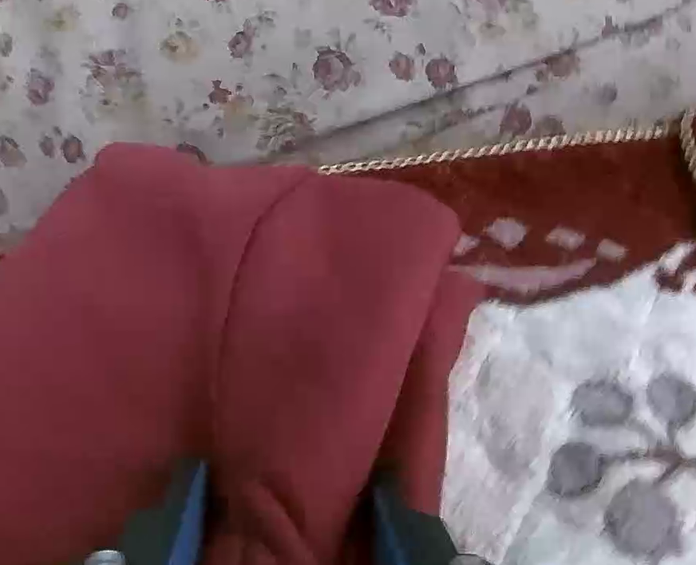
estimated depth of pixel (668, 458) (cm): 14.0
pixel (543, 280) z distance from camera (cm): 21.9
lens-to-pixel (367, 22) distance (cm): 28.1
